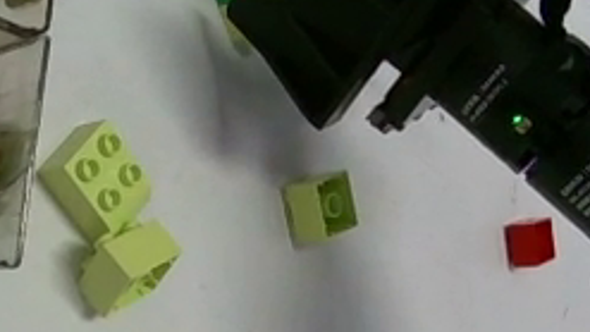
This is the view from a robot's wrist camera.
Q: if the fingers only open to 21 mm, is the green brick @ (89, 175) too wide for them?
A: Yes
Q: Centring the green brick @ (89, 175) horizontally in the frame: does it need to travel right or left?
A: Right
